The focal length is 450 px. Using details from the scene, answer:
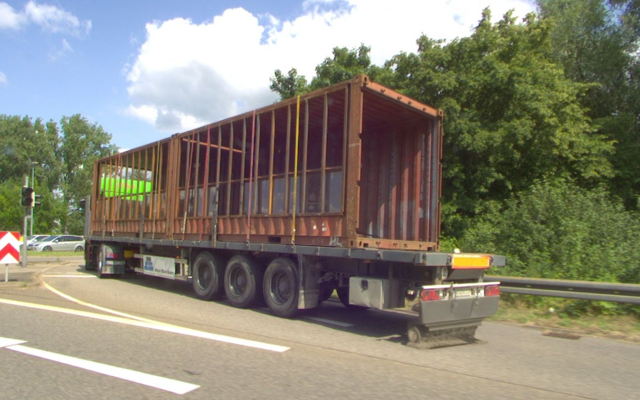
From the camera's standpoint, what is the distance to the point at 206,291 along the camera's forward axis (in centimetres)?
967

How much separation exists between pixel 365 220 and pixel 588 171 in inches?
695

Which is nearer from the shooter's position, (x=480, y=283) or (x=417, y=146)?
(x=480, y=283)

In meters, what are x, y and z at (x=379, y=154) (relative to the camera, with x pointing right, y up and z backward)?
(1.24, 0.93, -9.68)

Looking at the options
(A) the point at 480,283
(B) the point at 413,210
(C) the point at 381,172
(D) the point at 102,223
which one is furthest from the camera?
(D) the point at 102,223

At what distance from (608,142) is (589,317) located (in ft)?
48.9

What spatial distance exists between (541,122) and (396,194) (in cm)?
1427

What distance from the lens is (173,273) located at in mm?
10731

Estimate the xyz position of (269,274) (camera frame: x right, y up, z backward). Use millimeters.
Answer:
(-987, -1383, -8562)

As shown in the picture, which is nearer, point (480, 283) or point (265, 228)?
point (480, 283)

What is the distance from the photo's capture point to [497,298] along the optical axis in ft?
23.8

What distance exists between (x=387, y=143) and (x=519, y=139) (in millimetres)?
9634

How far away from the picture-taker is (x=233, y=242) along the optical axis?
9.25 m

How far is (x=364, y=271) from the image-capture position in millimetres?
7382

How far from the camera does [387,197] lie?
946cm

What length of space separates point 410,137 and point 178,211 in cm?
570

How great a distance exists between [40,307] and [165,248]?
452 cm

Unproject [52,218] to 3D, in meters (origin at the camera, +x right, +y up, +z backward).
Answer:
(-46.11, -3.12, -73.96)

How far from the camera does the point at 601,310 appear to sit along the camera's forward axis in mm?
8658

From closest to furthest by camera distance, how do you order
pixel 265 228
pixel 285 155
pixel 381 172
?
pixel 265 228 → pixel 381 172 → pixel 285 155

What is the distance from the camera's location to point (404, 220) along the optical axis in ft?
29.9

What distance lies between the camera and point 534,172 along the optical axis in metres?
21.0
